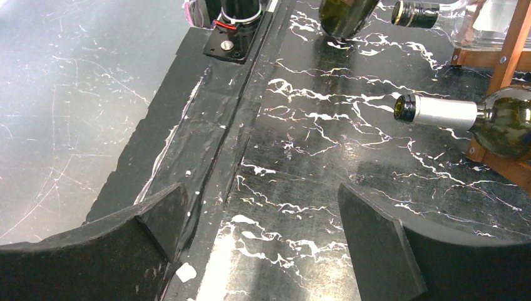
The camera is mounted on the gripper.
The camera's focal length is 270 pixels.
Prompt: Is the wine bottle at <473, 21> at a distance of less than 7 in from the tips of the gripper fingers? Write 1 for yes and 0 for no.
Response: 0

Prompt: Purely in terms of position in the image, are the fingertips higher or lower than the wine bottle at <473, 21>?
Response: lower

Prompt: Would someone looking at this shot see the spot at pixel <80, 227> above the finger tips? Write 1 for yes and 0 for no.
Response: 0

